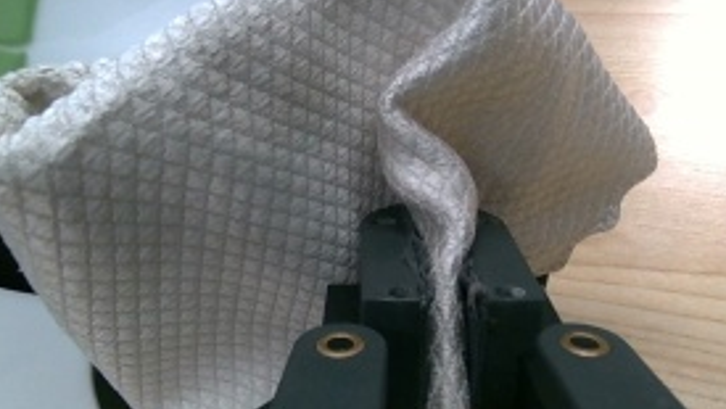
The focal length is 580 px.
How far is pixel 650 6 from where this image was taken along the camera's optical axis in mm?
224

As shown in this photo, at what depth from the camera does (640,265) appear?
147 millimetres

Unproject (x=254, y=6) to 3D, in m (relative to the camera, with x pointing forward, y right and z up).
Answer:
(0.077, -0.014, 0.026)

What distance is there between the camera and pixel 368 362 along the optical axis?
0.07 meters

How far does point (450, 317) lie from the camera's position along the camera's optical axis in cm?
8.2

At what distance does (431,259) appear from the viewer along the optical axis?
8.8cm

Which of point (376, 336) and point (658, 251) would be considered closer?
point (376, 336)

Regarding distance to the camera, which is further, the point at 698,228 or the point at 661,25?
the point at 661,25

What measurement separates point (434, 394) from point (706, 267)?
101 mm

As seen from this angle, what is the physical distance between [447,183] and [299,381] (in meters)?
0.04

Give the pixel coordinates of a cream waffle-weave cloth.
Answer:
(260,172)

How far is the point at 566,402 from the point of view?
0.200 ft

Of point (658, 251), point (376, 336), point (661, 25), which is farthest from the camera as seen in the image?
point (661, 25)

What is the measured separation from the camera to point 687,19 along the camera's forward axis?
21.4 cm

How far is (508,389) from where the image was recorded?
0.250 feet

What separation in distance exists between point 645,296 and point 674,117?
7.1 centimetres

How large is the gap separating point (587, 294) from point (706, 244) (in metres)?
0.04

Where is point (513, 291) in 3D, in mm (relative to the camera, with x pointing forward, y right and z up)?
(76, 20, -12)
